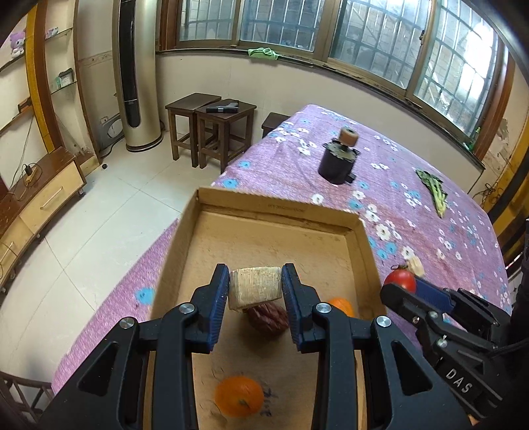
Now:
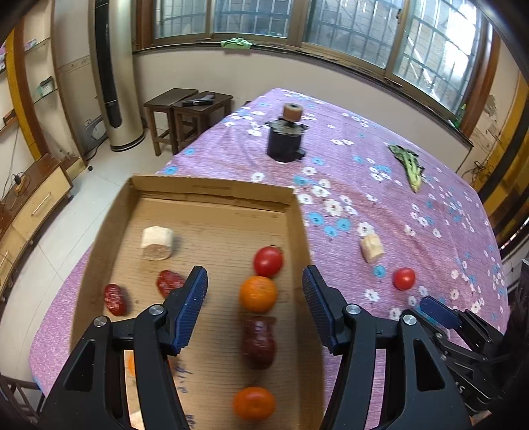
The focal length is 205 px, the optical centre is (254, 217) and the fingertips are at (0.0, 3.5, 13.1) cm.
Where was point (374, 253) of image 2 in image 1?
[418, 274]
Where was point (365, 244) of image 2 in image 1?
[410, 266]
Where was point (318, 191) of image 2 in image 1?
[370, 215]
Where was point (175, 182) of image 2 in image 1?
[249, 199]
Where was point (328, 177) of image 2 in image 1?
[375, 202]
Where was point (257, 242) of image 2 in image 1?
[325, 264]
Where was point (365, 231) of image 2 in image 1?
[407, 254]
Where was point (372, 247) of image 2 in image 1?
[416, 269]
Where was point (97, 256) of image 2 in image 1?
[166, 279]
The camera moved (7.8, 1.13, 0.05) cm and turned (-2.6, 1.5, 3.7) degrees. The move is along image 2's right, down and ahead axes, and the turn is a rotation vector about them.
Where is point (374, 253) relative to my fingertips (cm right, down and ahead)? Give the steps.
Same point in image 1: (418, 274)
Lens distortion: too large to triangulate
Depth ≈ 21.2 cm
Right of the camera ≈ 14.3 cm
Down from the camera ≈ 4.3 cm
Offset = (right, down, depth) - fingertips = (14.3, 4.3, 21.2) - (0.0, 3.5, 13.1) = (14.3, 0.8, 8.1) cm
If I closed now, would that point be between the fingertips? no
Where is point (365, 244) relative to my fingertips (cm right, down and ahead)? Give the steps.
Same point in image 1: (410, 266)
Lens distortion: too large to triangulate
Depth ≈ 22.6 cm
Right of the camera ≈ 13.8 cm
Down from the camera ≈ 3.4 cm
Offset = (right, down, depth) - fingertips = (13.8, 3.4, 22.6) - (0.0, 3.5, 13.1) = (13.8, -0.1, 9.5) cm
If I closed now, would that point be between the fingertips? no
